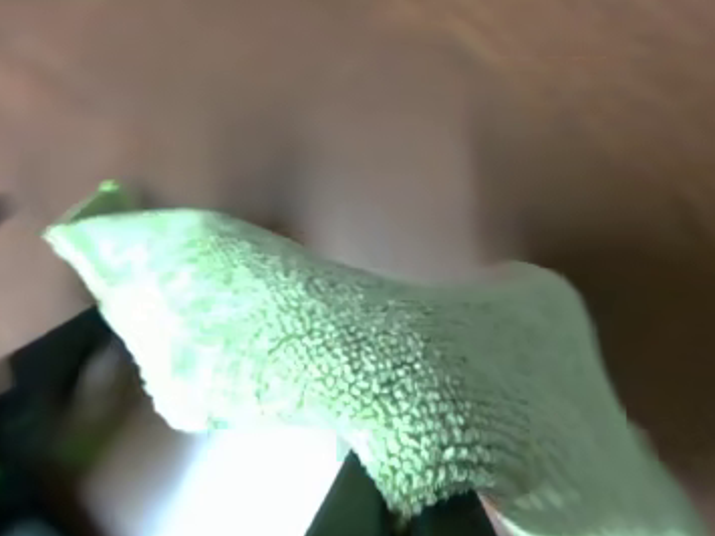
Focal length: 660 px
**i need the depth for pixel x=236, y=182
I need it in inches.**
16.5 in.

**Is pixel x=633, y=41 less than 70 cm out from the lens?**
Yes.

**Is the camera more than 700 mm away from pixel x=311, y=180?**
No.

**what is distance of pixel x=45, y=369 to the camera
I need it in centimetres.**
31.2 cm.

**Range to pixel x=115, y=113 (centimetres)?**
44.8 cm.

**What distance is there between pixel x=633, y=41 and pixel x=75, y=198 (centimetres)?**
37.1 cm.

